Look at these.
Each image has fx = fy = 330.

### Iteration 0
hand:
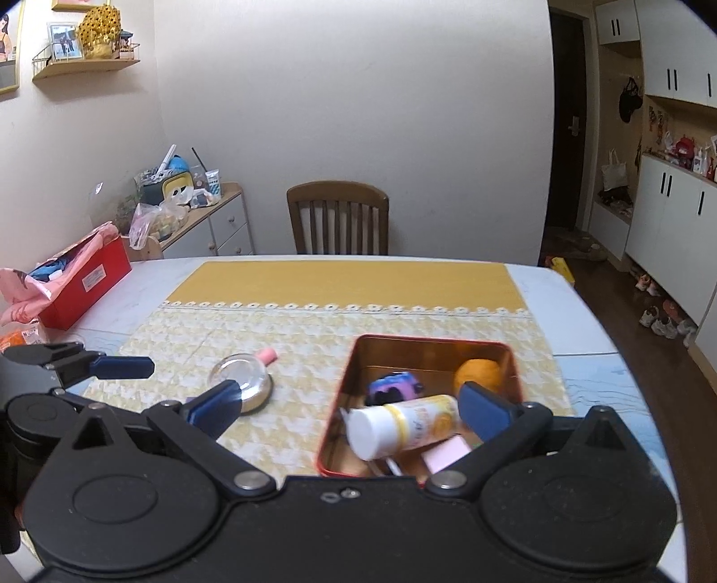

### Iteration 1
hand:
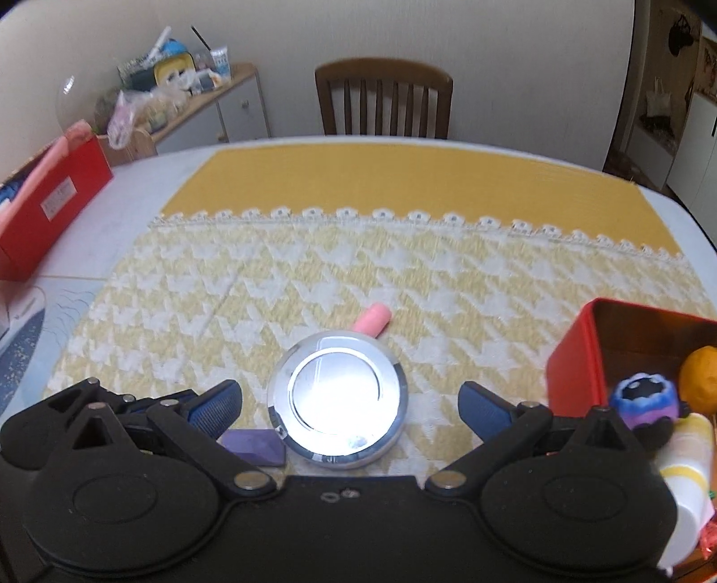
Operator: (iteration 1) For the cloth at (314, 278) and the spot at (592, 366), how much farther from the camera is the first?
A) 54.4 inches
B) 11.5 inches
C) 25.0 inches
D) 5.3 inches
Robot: D)
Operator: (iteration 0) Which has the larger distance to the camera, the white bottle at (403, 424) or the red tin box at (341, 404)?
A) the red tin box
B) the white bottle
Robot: A)
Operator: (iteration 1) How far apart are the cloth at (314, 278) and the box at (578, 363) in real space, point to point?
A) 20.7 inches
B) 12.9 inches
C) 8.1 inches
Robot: C)
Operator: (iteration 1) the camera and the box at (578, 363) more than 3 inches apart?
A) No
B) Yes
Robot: B)
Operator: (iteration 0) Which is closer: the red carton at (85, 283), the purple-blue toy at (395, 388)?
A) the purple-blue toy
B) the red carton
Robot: A)
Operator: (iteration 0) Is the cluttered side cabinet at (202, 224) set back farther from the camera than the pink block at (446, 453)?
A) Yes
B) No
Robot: A)
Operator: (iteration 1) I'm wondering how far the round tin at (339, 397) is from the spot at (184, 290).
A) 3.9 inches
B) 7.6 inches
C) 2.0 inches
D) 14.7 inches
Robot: B)
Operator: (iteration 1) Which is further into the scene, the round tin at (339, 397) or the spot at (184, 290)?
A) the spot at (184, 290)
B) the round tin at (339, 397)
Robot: A)
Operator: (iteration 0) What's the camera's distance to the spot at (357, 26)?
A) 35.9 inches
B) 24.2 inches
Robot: A)
